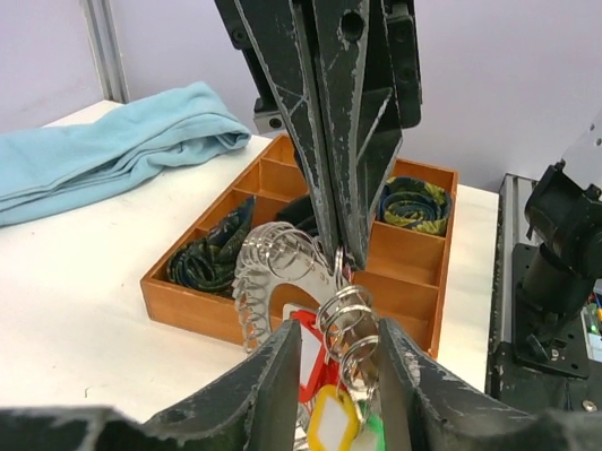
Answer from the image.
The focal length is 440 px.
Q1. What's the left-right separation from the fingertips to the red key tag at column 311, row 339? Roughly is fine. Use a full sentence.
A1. Seen from the wrist camera, the red key tag at column 311, row 339 is offset from the fingertips by 0.01 metres left.

